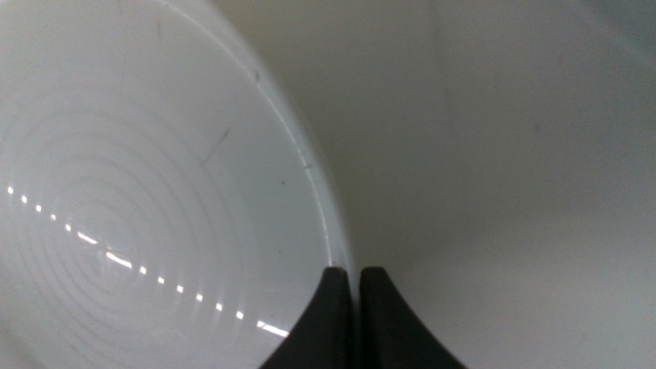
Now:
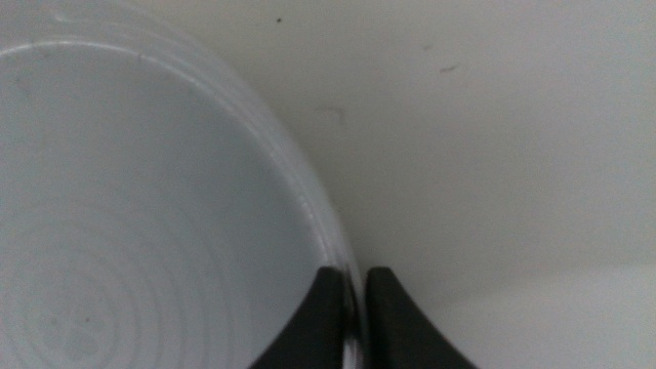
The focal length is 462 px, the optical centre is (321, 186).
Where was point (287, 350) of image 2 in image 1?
on the gripper
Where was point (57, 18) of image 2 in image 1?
out of view
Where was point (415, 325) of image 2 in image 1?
on the gripper
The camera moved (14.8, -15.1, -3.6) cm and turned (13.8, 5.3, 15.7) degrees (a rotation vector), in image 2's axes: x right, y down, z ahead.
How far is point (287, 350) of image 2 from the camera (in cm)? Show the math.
Match in image 1: it moves with the camera, so can't triangulate
Depth by eye ≈ 8.0 cm
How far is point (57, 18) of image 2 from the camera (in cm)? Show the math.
Match in image 1: out of view, so can't triangulate
Depth by eye ≈ 13.7 cm
